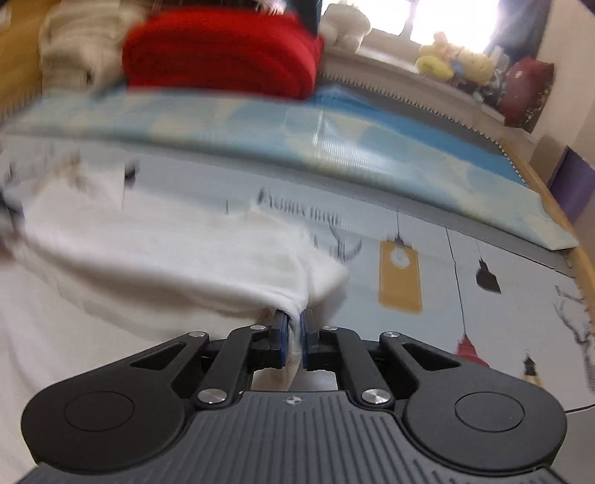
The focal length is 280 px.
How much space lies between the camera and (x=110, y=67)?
23.36 inches

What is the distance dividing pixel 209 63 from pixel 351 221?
1.944 ft

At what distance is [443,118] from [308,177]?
0.858 metres

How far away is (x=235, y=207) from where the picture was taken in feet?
1.293

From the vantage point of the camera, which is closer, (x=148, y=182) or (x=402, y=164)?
(x=148, y=182)

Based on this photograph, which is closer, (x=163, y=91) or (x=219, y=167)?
(x=219, y=167)

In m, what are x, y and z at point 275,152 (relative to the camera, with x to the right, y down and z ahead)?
(-0.038, -0.184, 0.499)

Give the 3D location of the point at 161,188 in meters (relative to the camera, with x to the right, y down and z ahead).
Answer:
(-0.214, -0.101, 0.403)

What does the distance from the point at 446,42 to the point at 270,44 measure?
0.923 meters

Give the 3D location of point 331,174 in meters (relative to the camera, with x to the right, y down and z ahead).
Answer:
(0.068, -0.145, 0.506)

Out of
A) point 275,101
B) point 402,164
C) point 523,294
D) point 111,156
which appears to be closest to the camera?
point 523,294

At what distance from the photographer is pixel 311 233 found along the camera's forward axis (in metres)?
0.383

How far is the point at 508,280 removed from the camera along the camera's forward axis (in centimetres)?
38.3

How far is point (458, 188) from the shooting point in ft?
1.753

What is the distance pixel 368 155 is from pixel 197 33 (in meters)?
0.549

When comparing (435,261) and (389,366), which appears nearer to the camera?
(389,366)

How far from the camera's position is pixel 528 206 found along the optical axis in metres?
0.571

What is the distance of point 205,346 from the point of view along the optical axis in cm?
8.5

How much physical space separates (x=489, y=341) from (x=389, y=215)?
254mm

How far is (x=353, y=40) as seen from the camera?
0.905 meters

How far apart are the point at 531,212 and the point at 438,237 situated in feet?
1.430

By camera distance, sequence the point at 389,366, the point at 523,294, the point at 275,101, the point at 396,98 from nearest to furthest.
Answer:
1. the point at 389,366
2. the point at 523,294
3. the point at 275,101
4. the point at 396,98

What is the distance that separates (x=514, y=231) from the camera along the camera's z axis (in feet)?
1.593
